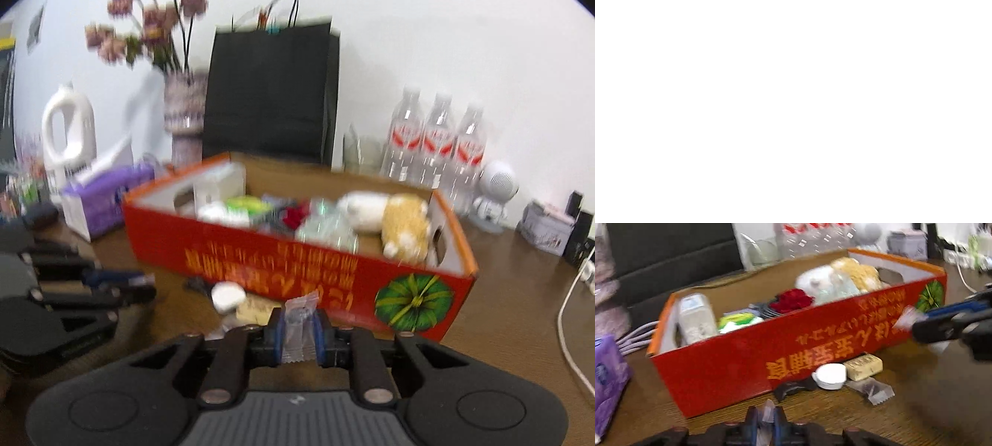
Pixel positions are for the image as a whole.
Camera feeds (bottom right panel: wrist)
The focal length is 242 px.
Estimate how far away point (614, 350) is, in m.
0.265
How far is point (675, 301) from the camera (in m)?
0.327
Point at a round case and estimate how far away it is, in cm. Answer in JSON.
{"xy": [830, 376], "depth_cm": 20.1}
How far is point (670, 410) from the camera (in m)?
0.222
